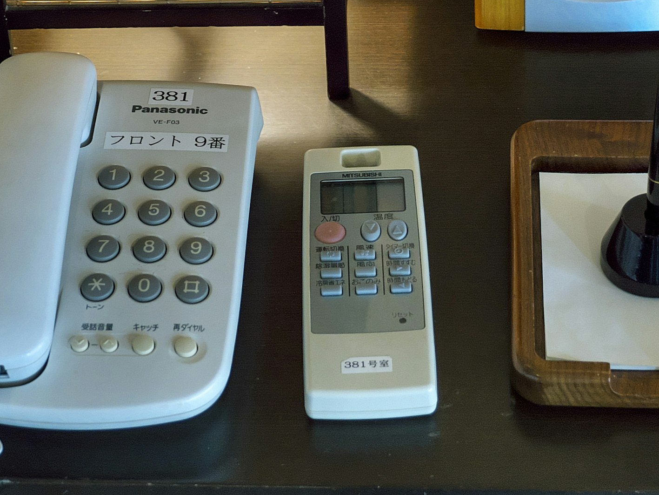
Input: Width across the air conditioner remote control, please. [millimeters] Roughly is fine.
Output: 57 mm.
